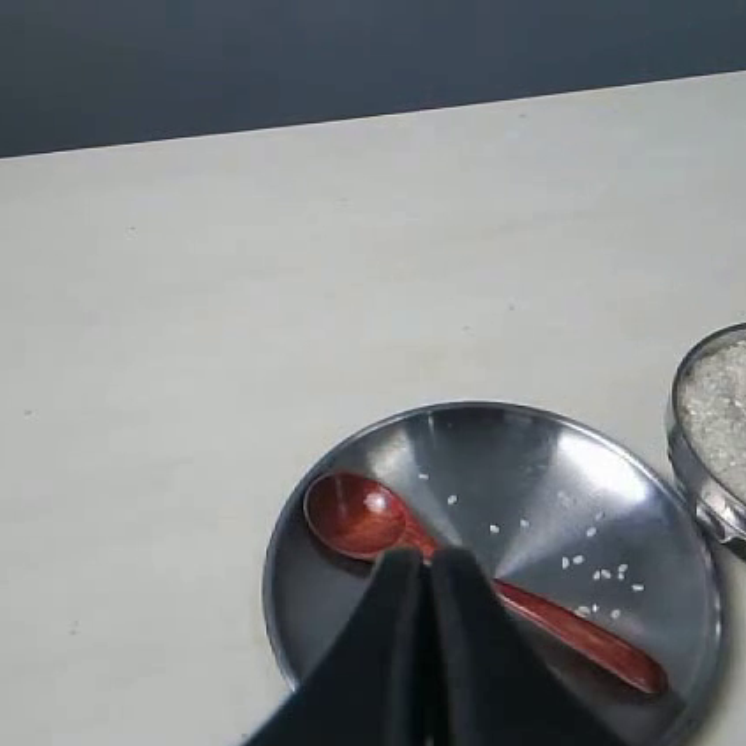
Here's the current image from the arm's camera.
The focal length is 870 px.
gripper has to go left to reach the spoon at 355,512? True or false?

True.

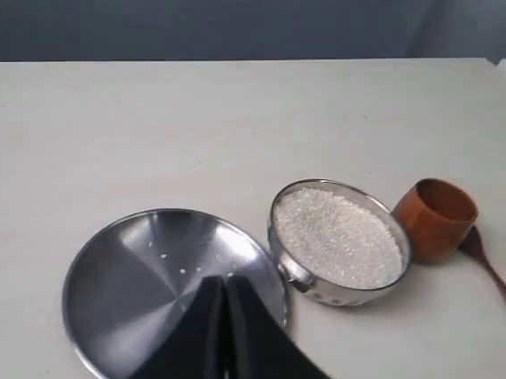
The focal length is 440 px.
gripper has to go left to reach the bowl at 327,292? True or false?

False.

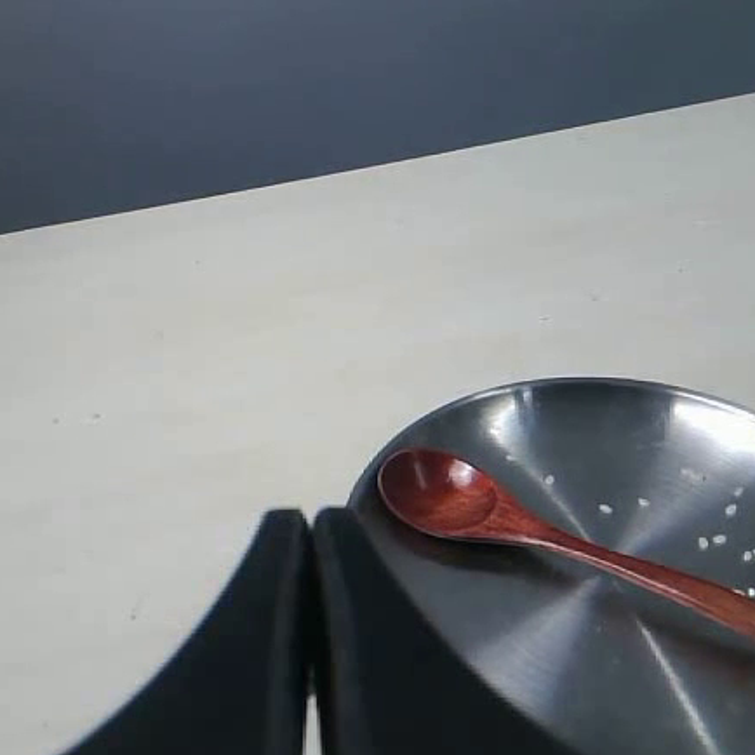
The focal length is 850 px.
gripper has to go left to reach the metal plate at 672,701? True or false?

False.

